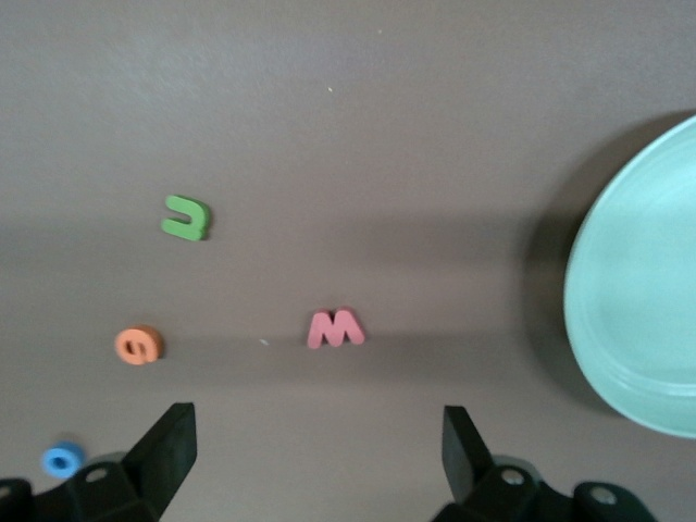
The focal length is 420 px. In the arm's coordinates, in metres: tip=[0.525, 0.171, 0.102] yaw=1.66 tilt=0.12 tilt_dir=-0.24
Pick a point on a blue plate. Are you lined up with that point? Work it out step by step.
Blue plate: pixel (629, 305)
Spot straight below the gripper: (337, 321)
Offset right in the image ≈ 0.179 m
Offset up in the image ≈ 0.010 m
Image right, in the arm's axes = (cos(yaw), sin(yaw)) = (cos(1.66), sin(1.66)) = (-0.089, 0.996)
Image up, in the arm's axes = (-sin(yaw), cos(yaw)) = (-0.996, -0.089)
Move = offset right × image right + offset up × image up = 0.179 × (-0.089, 0.996) + 0.010 × (-0.996, -0.089) = (-0.026, 0.177) m
Target = tip + move = (0.525, 0.171) + (-0.026, 0.177) = (0.499, 0.348) m
Length of the move = √((-0.026)² + 0.177²) = 0.179 m
Lined up (within 0.02 m)? 0.179 ≥ 0.02, so no
